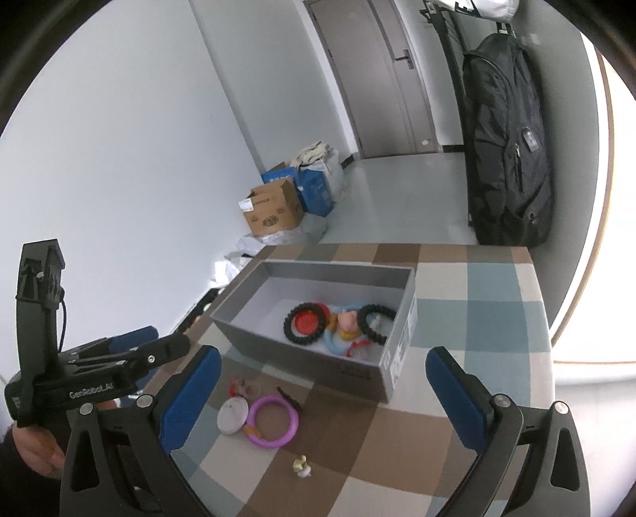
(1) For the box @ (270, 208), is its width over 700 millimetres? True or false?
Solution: False
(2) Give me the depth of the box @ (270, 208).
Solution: 1150 millimetres
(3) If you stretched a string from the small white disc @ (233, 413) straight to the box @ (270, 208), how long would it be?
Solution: 1075 millimetres
